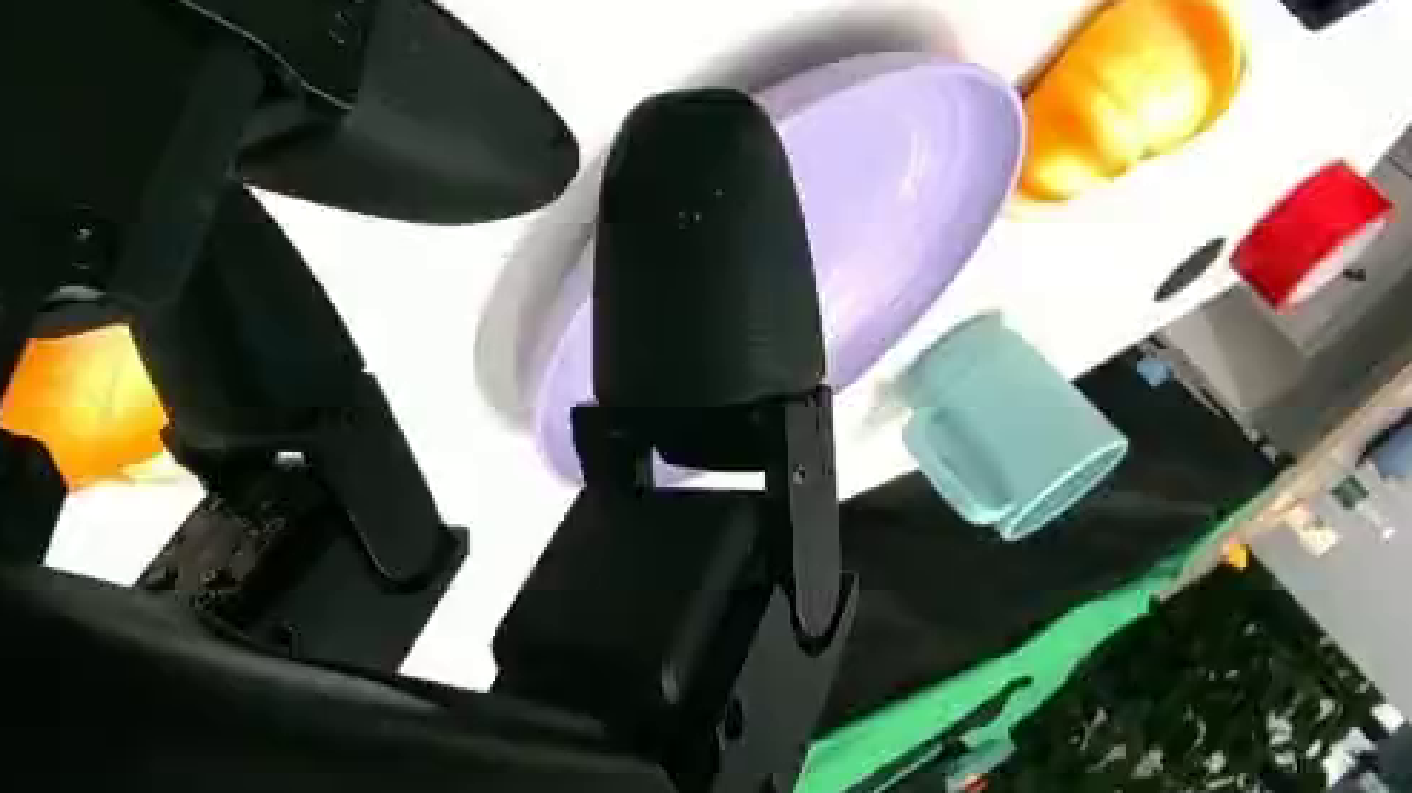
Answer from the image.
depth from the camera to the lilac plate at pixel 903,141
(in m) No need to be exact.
0.38 metres
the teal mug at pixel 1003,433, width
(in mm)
117 millimetres
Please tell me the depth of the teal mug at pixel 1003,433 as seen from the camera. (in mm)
555 millimetres
